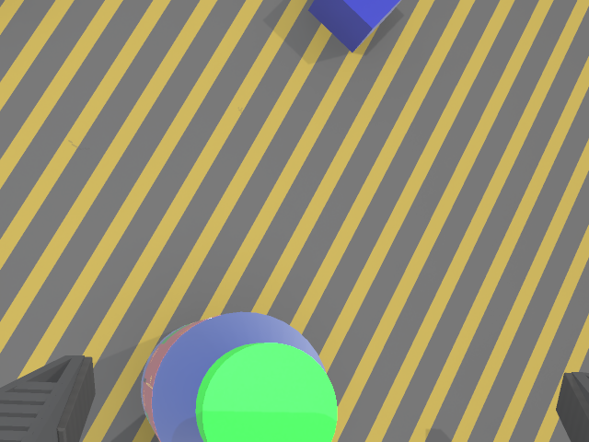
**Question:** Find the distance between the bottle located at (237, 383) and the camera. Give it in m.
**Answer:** around 0.170 m

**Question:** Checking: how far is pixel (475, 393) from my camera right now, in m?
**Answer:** around 0.298 m

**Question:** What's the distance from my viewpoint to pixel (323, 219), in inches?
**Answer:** around 11.6 in

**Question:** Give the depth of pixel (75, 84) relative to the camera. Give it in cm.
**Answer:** around 28.1 cm

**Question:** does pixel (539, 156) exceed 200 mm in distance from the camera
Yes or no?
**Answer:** yes

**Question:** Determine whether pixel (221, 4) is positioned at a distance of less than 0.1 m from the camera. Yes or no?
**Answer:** no

